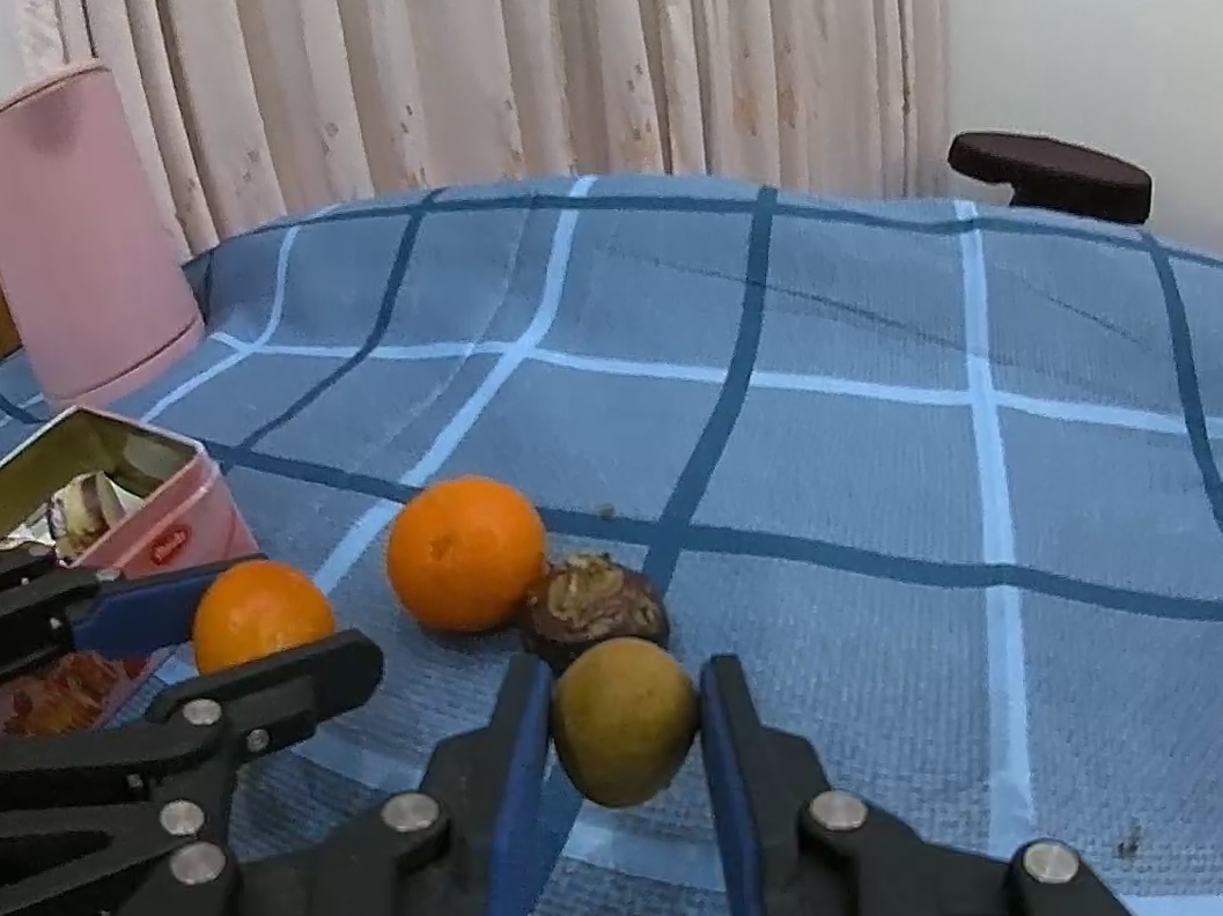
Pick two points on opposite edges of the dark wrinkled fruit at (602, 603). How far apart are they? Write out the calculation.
Real span ≈ 3.6 cm
Edges: (520, 620), (656, 592)
Span in pixels = √((656 - 520)² + (620 - 592)²) = 139 px
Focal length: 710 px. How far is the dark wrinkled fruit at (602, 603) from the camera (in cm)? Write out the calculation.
Depth = focal length · real span / span in pixels = 710 · 3.6 / 139 = 18.4 cm
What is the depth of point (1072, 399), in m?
0.252
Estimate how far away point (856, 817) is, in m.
0.075
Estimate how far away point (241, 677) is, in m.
0.118
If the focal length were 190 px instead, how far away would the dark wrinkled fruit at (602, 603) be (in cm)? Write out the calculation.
Depth = focal length · real span / span in pixels = 190 · 3.6 / 139 = 4.9 cm
